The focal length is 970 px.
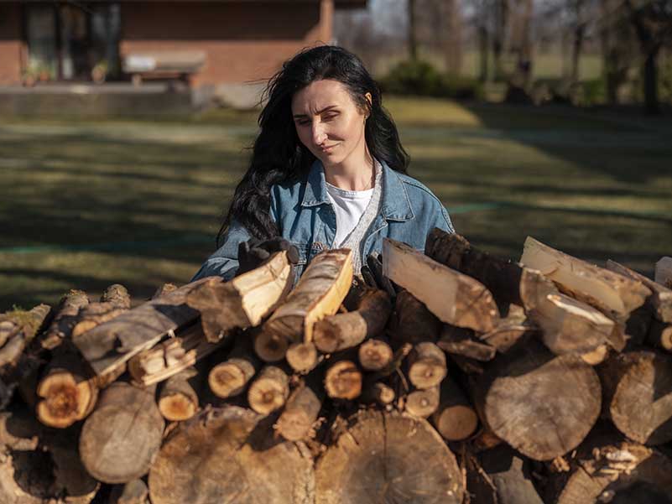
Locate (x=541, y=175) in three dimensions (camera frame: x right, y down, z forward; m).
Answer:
(2.90, -1.08, 13.67)

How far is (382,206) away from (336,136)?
340mm

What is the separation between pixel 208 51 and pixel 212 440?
24.7m

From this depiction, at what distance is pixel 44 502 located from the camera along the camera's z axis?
2.89m

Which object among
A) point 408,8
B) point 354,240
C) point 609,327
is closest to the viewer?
point 609,327

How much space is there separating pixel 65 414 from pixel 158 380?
10.7 inches

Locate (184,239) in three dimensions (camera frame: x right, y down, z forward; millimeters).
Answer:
(-1399, -117, 8986)

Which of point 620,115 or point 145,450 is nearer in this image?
point 145,450

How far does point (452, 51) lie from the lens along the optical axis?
4546 cm

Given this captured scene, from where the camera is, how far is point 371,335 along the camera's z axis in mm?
2900

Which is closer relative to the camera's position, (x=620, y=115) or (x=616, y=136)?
(x=616, y=136)

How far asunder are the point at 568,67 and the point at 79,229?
40.4 meters

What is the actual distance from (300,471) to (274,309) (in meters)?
0.49

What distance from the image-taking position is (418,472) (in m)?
2.85

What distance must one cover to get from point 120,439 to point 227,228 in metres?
1.27

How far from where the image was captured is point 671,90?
29034 mm

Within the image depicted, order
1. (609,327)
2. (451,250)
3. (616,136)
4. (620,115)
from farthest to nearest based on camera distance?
(620,115)
(616,136)
(451,250)
(609,327)

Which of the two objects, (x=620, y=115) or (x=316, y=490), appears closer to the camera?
(x=316, y=490)

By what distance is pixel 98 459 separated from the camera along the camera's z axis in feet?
8.78

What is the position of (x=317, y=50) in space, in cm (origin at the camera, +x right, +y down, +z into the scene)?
(-7, -76, 364)

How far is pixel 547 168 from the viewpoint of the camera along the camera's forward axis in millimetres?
14488

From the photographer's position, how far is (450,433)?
286cm

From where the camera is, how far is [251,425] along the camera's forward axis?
280cm
